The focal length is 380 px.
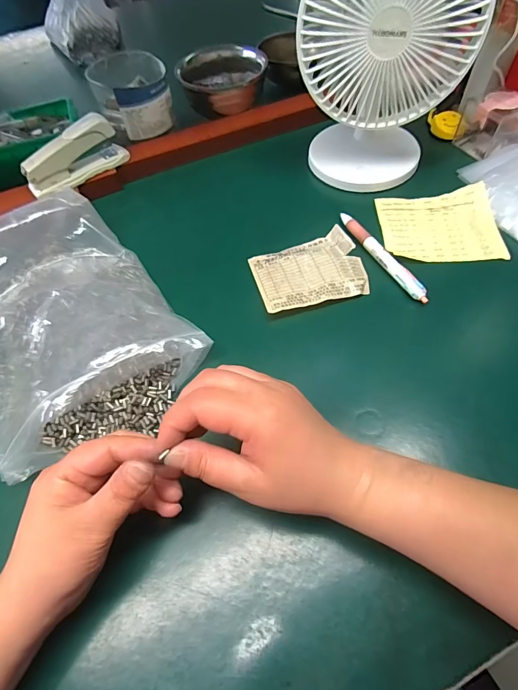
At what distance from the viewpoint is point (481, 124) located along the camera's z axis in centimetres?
45.7

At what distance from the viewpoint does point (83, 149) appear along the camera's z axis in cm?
45.2

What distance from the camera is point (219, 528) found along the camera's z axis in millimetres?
273

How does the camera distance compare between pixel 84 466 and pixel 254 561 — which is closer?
pixel 84 466

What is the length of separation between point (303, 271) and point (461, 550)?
27.1 cm

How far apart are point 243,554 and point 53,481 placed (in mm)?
135

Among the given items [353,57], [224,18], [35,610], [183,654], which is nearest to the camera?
[35,610]

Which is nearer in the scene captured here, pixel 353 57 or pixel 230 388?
pixel 230 388

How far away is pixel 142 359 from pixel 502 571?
0.965 ft

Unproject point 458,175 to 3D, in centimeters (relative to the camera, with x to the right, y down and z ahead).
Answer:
(24.7, -21.0, 46.5)

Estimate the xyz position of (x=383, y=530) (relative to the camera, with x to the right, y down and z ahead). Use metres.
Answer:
(0.071, 0.106, 0.215)

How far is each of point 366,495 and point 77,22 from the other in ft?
3.014

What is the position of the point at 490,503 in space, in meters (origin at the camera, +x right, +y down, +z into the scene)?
(0.133, 0.091, 0.215)

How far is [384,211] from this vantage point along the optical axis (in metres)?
0.440

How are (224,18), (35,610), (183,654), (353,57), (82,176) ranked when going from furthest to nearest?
(224,18) → (82,176) → (353,57) → (183,654) → (35,610)

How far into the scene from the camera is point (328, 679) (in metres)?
0.221

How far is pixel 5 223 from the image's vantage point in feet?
1.198

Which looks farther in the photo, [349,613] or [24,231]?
[24,231]

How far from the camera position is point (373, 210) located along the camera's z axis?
44.5 centimetres

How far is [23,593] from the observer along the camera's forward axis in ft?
0.657

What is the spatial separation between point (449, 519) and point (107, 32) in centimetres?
96.0

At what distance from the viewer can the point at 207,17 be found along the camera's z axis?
4.386ft

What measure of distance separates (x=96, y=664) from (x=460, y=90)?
28.26 inches
